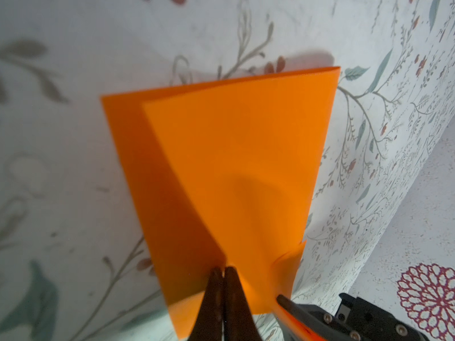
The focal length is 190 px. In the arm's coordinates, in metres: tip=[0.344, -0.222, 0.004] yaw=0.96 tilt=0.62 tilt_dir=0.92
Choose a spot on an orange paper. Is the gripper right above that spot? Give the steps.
Orange paper: at (219, 146)
Where the gripper would land: (218, 272)
Error right in the image ≈ -0.001 m
Error up in the image ≈ 0.065 m
Image right, in the arm's axes = (cos(yaw), sin(yaw)) = (cos(0.96), sin(0.96)) = (0.574, 0.819)
Image up, in the arm's axes = (-sin(yaw), cos(yaw)) = (-0.819, 0.574)
Move = error right × image right + error up × image up = -0.001 × (0.574, 0.819) + 0.065 × (-0.819, 0.574) = (-0.054, 0.036) m
Target = tip + move = (0.344, -0.222) + (-0.054, 0.036) = (0.290, -0.186) m
Distance to move = √((-0.054)² + 0.036²) = 0.065 m
Lined up (within 0.02 m)? 0.065 ≥ 0.02, so no
